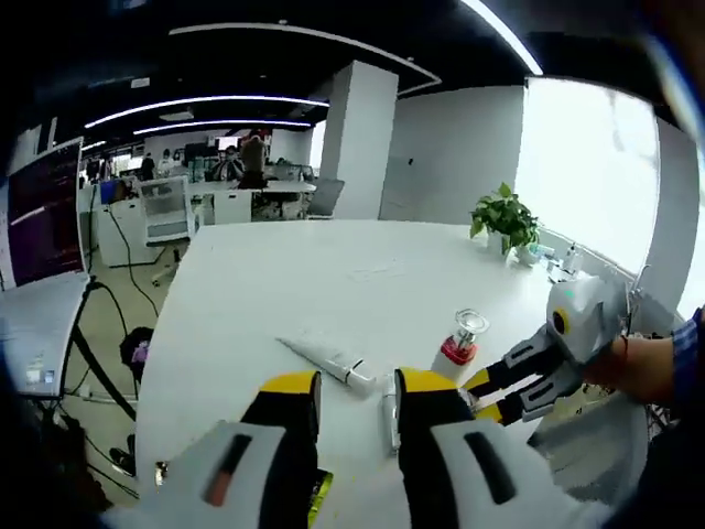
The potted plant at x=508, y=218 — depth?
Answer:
0.952 m.
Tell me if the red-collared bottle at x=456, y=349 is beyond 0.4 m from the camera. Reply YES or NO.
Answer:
NO.
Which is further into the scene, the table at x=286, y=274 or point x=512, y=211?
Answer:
Point x=512, y=211.
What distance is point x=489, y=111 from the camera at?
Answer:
2.191 m.
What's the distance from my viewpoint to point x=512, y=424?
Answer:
0.239 m.
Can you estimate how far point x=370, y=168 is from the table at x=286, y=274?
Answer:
2.760 m.
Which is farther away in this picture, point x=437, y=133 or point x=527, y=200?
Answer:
Point x=437, y=133.
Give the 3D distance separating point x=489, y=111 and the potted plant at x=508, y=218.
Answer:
2.384 m.
